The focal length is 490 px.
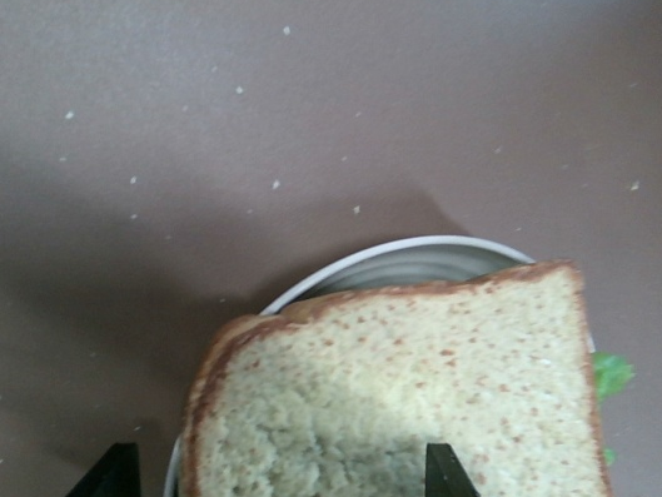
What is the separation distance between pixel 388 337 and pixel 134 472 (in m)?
0.09

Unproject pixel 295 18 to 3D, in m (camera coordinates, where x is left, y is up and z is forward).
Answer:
(0.012, 0.080, 0.172)

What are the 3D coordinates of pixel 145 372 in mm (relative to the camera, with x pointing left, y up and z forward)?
(69, -46, 176)

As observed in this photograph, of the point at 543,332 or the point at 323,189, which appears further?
the point at 323,189

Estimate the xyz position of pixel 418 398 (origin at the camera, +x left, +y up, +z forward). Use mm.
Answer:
(-29, -49, 158)

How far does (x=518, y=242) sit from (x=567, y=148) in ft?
0.16

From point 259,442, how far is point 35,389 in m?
0.08

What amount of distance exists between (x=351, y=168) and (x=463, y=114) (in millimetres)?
54

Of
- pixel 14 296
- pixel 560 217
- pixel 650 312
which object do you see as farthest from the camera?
pixel 650 312

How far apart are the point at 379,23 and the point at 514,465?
164mm

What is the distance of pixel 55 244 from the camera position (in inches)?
6.19

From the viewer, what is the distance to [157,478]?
0.610 ft

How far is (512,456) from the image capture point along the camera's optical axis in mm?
162

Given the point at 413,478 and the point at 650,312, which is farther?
the point at 650,312

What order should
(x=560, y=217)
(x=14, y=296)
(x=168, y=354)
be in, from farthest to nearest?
1. (x=560, y=217)
2. (x=168, y=354)
3. (x=14, y=296)

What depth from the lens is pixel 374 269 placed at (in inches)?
7.29

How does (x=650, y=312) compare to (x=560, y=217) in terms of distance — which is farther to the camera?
(x=650, y=312)

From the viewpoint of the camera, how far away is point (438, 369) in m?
0.16

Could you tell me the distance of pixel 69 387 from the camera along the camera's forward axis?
0.548 feet

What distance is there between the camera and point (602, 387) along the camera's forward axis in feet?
0.67

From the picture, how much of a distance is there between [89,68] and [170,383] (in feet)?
0.37

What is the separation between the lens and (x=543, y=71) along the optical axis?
214mm

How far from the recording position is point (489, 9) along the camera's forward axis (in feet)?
0.65
